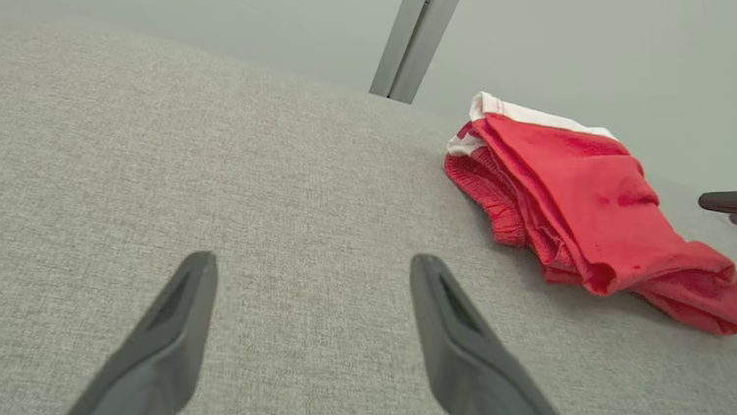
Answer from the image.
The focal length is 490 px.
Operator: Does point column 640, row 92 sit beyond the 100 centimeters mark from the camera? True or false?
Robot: false
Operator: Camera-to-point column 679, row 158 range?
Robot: 94.7 centimeters
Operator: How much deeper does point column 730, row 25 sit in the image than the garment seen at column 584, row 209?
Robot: 51.0 centimeters
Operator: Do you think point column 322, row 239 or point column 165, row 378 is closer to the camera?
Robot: point column 165, row 378
